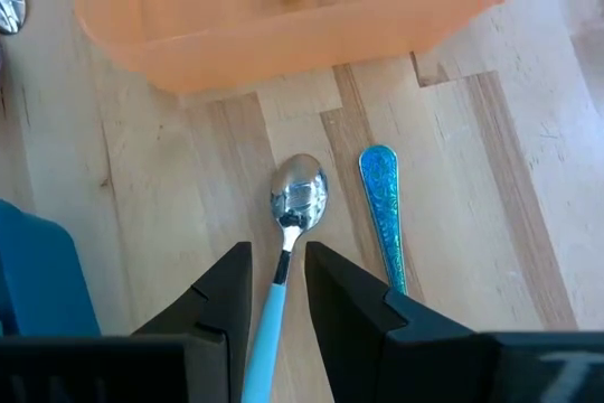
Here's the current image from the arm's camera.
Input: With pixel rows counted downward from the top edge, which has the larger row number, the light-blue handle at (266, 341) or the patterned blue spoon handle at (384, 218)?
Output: the light-blue handle
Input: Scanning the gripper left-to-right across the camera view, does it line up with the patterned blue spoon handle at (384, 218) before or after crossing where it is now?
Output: after
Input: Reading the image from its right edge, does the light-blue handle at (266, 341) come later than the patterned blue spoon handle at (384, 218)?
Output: yes
